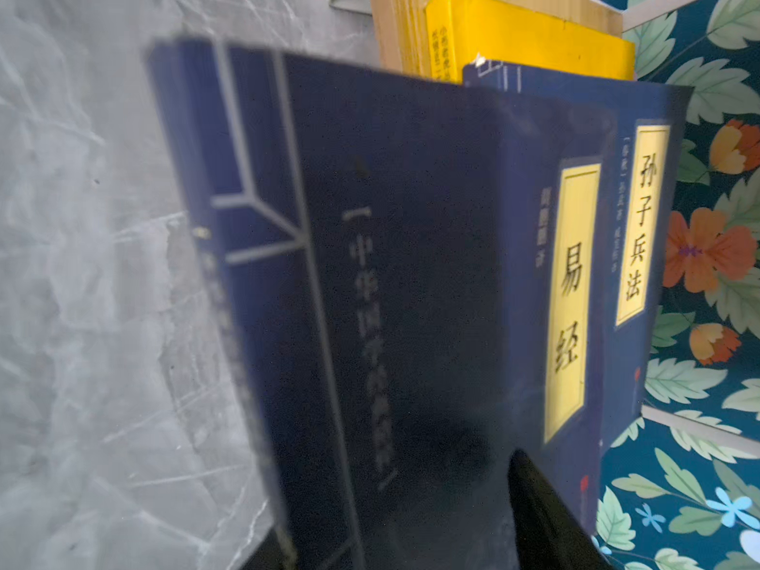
Does the gripper overshoot the yellow book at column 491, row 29 with its fingertips when it advances 3.7 cm in its pointing direction? (yes/no)
Answer: no
In image coordinates, is the yellow title label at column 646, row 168 located right or left of the yellow book?
Answer: right
With respect to the picture, does the yellow title label head down or up to reach the yellow book?
Answer: up
